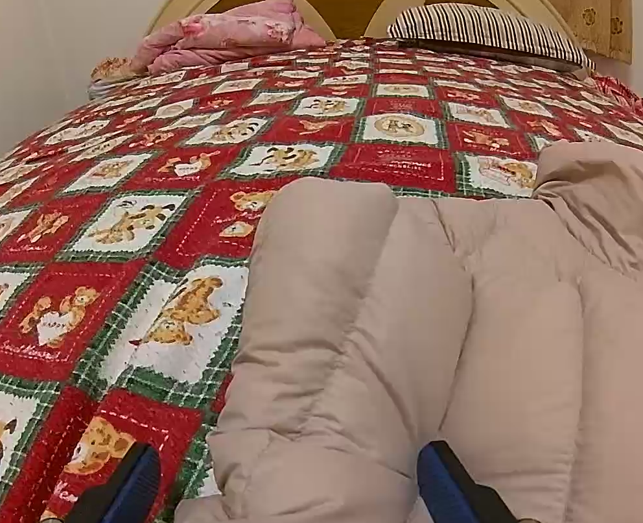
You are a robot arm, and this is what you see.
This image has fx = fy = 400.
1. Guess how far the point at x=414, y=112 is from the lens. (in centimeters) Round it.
Roughly 44 centimeters from the viewpoint.
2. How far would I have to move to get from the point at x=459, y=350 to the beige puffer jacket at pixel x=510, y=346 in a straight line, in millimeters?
19 millimeters or so.
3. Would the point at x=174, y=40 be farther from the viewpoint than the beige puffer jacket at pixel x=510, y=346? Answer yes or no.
yes
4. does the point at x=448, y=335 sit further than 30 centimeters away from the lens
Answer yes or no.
no
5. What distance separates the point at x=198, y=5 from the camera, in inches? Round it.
It's about 54 inches away.
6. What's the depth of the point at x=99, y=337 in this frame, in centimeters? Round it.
Its depth is about 18 centimeters.
